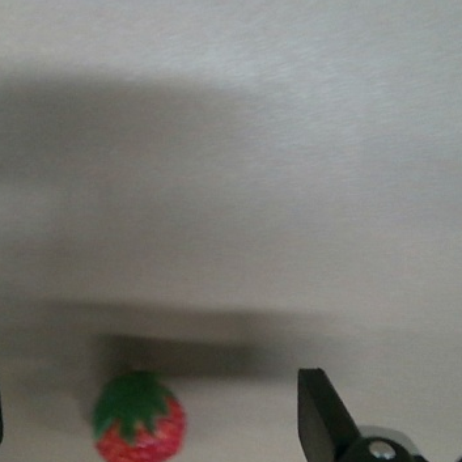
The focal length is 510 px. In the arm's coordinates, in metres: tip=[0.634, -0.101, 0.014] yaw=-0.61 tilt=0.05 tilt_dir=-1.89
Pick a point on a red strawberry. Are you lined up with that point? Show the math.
Red strawberry: pixel (139, 418)
Where the gripper would land: (153, 370)
Error right in the image ≈ -0.005 m
Error up in the image ≈ -0.011 m
Image right, in the arm's axes = (cos(yaw), sin(yaw)) = (cos(-0.61), sin(-0.61)) = (0.820, -0.573)
Image up, in the arm's axes = (-sin(yaw), cos(yaw)) = (0.573, 0.820)
Move = error right × image right + error up × image up = -0.005 × (0.820, -0.573) + (-0.011) × (0.573, 0.820) = (-0.010, -0.006) m
Target = tip + move = (0.634, -0.101) + (-0.010, -0.006) = (0.624, -0.107) m
Distance to move = √((-0.010)² + (-0.006)²) = 0.012 m
Lined up (within 0.02 m)? 0.012 < 0.02, so yes
